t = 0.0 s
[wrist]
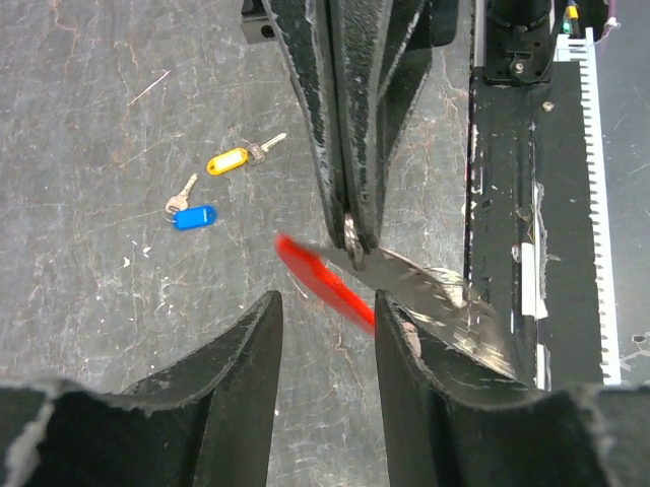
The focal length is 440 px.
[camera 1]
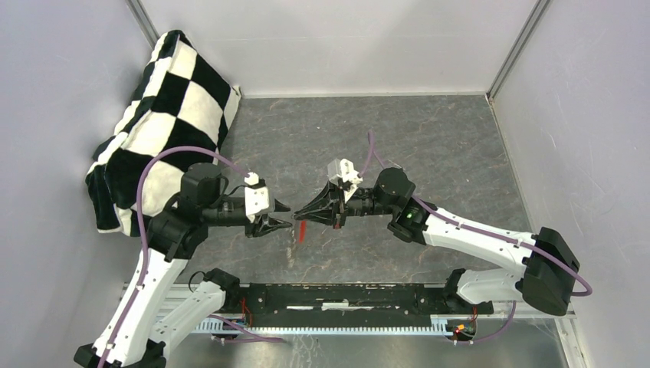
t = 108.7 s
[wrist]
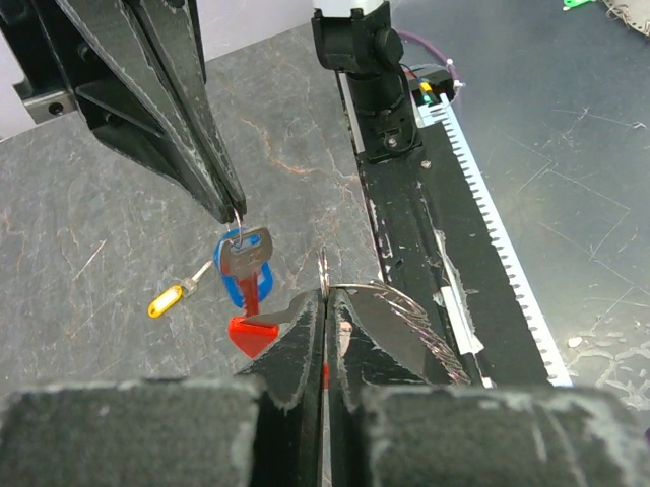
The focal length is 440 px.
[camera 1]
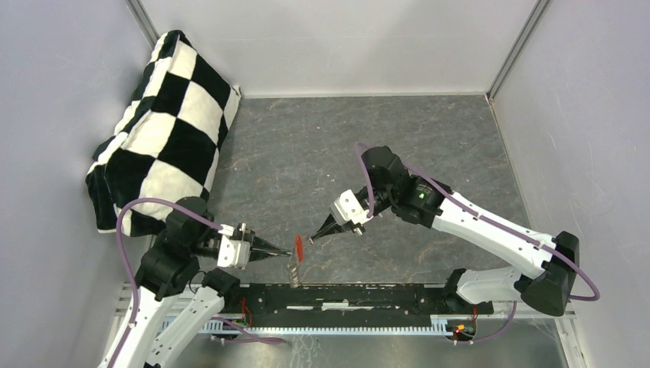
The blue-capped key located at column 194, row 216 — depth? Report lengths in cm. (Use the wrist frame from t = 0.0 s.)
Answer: 47.1
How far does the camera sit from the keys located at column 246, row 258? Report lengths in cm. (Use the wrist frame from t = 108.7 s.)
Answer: 17.8
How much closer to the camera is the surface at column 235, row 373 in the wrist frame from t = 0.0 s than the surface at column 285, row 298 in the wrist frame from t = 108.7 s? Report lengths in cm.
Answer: 39.7
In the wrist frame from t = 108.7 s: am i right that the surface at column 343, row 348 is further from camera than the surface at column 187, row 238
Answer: nope
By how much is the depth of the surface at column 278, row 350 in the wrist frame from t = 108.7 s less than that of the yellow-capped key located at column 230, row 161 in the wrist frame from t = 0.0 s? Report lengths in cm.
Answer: 39.4
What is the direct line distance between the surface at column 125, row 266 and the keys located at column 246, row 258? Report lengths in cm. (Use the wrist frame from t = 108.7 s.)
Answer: 46.6
